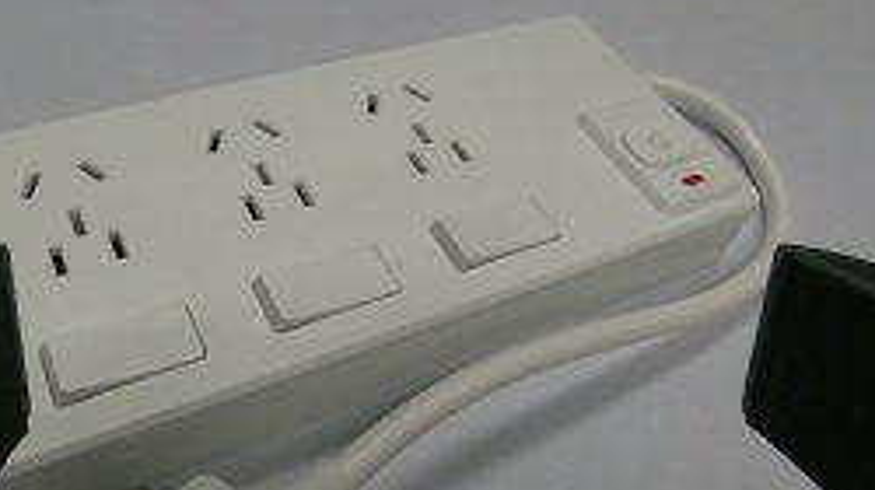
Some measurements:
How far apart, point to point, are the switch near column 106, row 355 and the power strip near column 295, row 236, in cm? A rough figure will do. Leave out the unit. 5
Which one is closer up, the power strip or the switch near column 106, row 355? switch
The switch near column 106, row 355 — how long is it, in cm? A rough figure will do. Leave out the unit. 3
